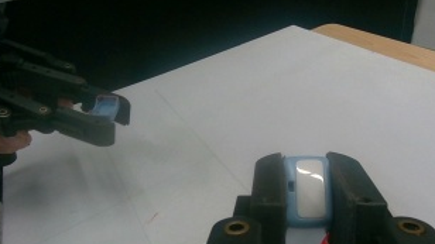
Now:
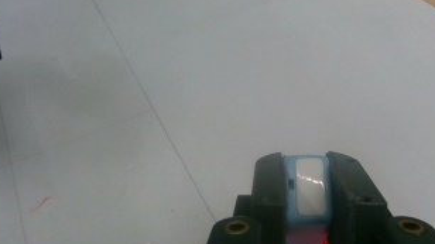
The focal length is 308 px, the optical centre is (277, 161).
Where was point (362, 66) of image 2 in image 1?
[356, 108]
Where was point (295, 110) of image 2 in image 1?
[312, 142]
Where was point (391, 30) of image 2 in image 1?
[374, 81]
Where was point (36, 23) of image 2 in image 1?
hidden
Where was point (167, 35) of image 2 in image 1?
[215, 110]
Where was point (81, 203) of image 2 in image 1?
[178, 215]
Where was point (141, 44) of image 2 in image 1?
[199, 117]
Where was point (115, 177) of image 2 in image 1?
[197, 197]
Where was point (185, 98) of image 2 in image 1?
[235, 145]
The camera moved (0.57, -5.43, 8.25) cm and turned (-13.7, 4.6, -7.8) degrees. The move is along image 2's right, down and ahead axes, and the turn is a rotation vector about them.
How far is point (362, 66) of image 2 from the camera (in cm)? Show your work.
In image 1: (356, 108)
Lens distortion: small
Without the rotation = (356, 108) rotated by (13.7, -4.6, 7.8) degrees = (346, 40)
Shift in y = 40 - 66 = -26 px
Pixels from centre = 40 - 161 = -121 px
Depth = (focal length * move down - pixels from centre * move ahead) / shift = (308 * (-5.43) - (-121) * 8.25) / (-26) = (-1672.44 - (-998.25)) / (-26) = -674.19 / (-26) = 25.9 cm
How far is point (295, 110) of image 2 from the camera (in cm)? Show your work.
In image 1: (312, 142)
Lens distortion: small
Without the rotation = (312, 142) rotated by (13.7, -4.6, 7.8) degrees = (296, 70)
Shift in y = 70 - 110 = -40 px
Pixels from centre = 70 - 161 = -91 px
Depth = (focal length * move down - pixels from centre * move ahead) / shift = (308 * (-5.43) - (-91) * 8.25) / (-40) = (-1672.44 - (-750.75)) / (-40) = -921.69 / (-40) = 23.0 cm
